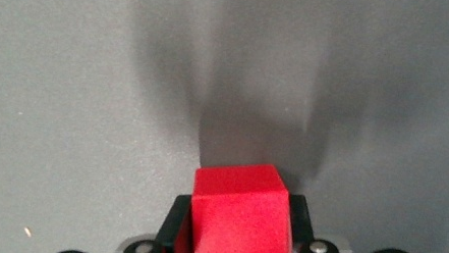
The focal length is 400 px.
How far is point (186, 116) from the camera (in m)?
0.169
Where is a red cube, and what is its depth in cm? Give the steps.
Location: (240, 202)
Edge pixels: (193, 229), (290, 224)
Apparent size = √((290 - 193)² + (229 - 224)²) = 97 px
Physical size ≈ 3.4 cm
Depth = focal length × physical size / apparent size = 400 × 3.4 / 97 = 14.0 cm
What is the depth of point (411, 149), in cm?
17.5
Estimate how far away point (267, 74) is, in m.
0.165
